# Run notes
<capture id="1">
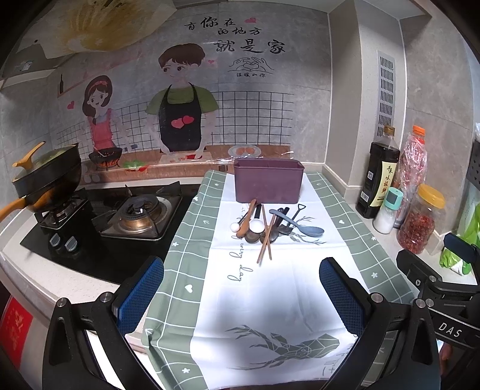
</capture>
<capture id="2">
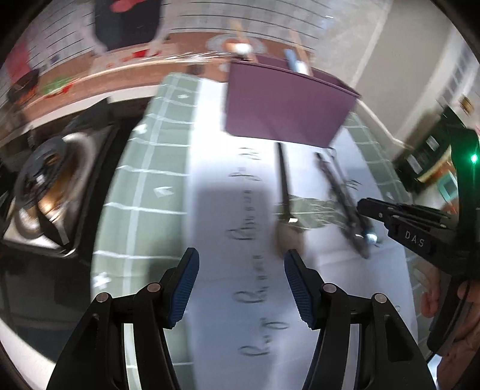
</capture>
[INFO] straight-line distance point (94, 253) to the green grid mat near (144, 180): 91 mm
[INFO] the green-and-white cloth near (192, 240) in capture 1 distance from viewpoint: 379 mm
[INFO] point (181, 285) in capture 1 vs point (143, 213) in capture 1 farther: point (143, 213) in capture 1
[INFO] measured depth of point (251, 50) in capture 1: 459 mm
